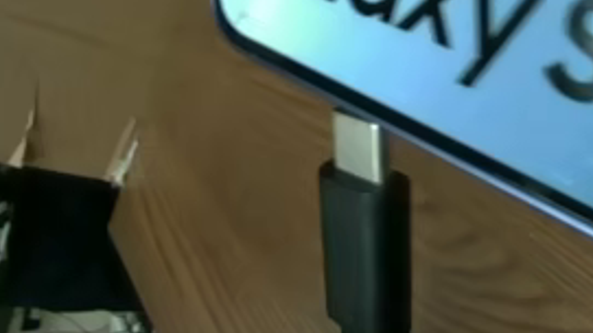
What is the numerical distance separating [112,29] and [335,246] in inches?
28.79

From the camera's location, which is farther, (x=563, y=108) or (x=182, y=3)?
(x=182, y=3)

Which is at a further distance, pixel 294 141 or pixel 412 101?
pixel 294 141

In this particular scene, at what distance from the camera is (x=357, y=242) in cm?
8.9

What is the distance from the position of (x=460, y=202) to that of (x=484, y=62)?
0.330 metres

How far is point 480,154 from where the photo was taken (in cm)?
6.2

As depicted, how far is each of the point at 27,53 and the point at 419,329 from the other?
1.761 feet

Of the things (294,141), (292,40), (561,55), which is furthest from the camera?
(294,141)

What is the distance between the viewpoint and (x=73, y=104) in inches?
31.24

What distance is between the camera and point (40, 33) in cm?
75.1

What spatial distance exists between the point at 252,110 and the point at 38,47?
28.1cm

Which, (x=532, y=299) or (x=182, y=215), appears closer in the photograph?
(x=532, y=299)

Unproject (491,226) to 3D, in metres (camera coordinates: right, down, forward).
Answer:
(0.102, 0.031, 0.361)

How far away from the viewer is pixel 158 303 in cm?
69.3

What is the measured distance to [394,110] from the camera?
0.227 feet

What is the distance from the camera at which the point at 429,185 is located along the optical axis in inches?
15.98

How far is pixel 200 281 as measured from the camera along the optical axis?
63.1 cm

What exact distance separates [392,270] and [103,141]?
0.770 m

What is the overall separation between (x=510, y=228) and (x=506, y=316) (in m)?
0.043

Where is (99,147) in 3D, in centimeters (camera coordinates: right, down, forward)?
(-21.6, -2.2, 82.6)

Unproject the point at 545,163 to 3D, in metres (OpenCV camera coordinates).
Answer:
(0.021, 0.000, 0.058)

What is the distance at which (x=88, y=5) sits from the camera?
0.758 meters

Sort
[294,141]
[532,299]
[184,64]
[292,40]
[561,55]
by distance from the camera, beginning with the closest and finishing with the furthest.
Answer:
1. [561,55]
2. [292,40]
3. [532,299]
4. [294,141]
5. [184,64]
